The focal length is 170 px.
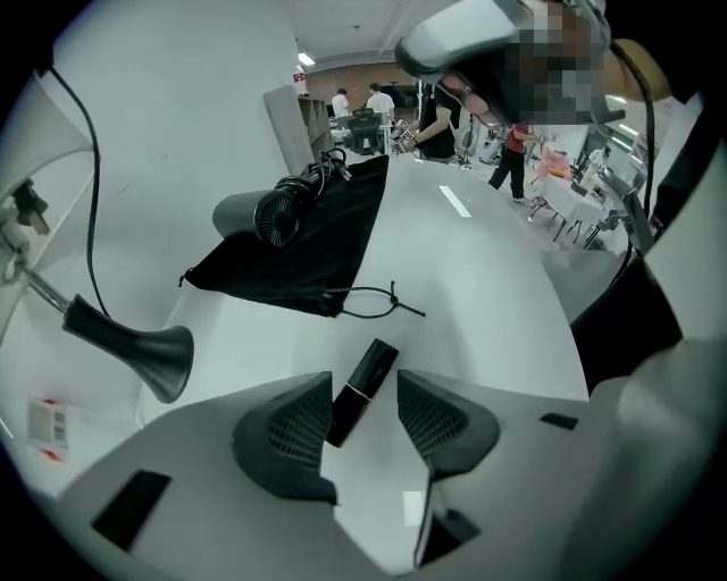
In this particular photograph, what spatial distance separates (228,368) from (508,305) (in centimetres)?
27.2

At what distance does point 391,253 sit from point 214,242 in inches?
15.42

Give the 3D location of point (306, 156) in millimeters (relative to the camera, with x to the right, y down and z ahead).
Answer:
(-259, -615, 641)

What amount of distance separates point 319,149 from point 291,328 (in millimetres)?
1128

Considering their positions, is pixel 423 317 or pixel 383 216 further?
pixel 383 216

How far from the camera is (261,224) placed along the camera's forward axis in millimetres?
160

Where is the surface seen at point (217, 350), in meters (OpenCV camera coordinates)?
(-0.151, 0.062, 0.141)

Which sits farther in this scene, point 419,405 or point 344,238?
point 344,238

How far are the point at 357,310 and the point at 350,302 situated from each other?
1.1 centimetres

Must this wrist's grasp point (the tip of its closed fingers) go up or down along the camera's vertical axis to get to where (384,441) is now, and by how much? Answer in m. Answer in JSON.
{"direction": "down", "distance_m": 0.049}

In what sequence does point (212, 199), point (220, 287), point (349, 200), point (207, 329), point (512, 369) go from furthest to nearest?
point (212, 199)
point (349, 200)
point (220, 287)
point (207, 329)
point (512, 369)

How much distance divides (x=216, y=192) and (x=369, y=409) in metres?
0.515

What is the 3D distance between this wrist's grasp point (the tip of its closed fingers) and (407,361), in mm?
28

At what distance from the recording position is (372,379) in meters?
0.102

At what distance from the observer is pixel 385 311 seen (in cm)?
14.7

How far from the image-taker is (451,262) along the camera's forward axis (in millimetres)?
169

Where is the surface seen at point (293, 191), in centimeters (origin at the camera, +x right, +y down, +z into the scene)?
(-9.2, -13.3, 20.0)

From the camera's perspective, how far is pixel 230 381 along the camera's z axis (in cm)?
12.3

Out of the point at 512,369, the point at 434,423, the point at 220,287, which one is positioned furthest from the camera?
the point at 220,287

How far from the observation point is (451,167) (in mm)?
319

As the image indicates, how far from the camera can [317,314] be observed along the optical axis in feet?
0.499

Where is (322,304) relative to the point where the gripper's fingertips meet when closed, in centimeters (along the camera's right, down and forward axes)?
(-4.3, -4.1, 3.3)

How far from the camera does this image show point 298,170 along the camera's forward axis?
68.8 centimetres

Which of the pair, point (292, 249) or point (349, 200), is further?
point (349, 200)

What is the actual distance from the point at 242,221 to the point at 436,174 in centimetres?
35.8

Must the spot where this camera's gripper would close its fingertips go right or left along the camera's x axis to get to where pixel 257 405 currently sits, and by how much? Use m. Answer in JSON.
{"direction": "left", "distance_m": 0.045}

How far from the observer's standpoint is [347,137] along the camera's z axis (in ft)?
7.575
